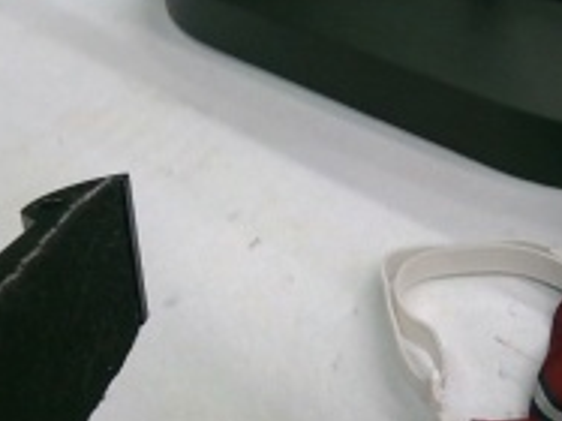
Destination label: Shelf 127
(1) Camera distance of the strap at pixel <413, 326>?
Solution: 0.182 meters.
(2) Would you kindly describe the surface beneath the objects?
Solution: A plain white surface
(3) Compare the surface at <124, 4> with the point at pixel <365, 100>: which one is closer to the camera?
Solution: The point at pixel <365, 100>.
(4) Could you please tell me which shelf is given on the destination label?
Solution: Shelf 127
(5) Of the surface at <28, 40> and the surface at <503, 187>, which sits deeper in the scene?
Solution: The surface at <28, 40>.
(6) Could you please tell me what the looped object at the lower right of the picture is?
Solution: A pale strap or band
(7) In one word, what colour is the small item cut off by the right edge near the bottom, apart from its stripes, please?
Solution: Red
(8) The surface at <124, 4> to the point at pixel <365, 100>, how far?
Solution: 0.153 meters.
